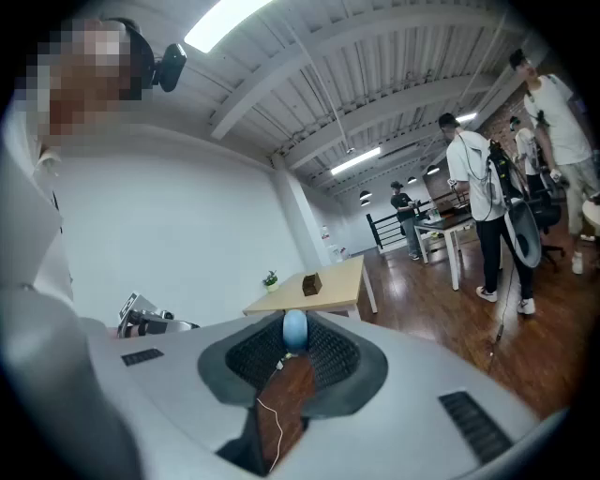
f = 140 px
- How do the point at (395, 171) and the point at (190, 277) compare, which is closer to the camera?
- Pretty sure it's the point at (190, 277).
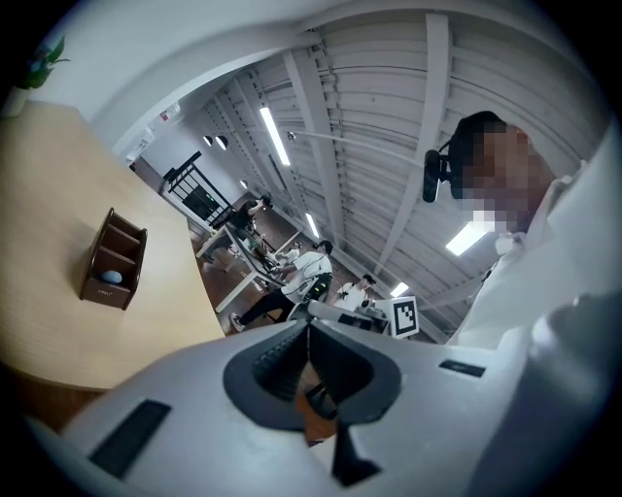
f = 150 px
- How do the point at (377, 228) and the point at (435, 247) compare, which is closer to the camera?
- Pretty sure it's the point at (435, 247).
